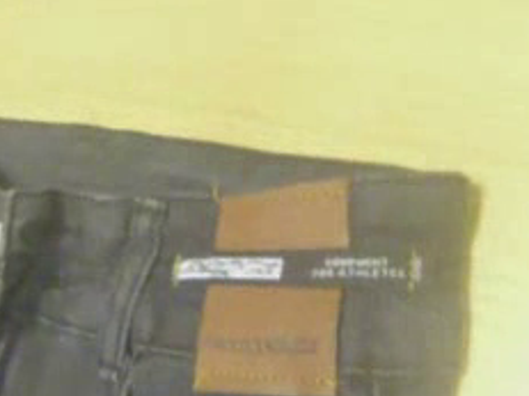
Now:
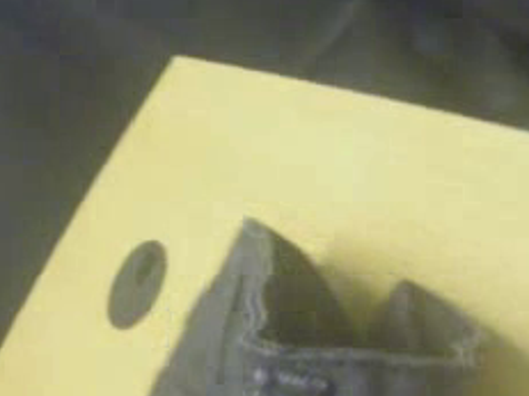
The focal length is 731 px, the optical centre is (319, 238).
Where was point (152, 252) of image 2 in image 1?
out of view
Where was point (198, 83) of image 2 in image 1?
out of view
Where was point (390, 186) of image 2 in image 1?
out of view
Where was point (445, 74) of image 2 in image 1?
hidden
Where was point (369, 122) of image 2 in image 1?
out of view
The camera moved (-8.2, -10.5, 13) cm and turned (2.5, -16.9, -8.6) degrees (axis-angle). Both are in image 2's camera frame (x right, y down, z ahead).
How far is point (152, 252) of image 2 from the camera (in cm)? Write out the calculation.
Same point in image 1: out of view, so can't triangulate
Estimated depth ≈ 41.0 cm
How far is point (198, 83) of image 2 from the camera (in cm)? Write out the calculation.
Same point in image 1: out of view, so can't triangulate
Estimated depth ≈ 48.9 cm
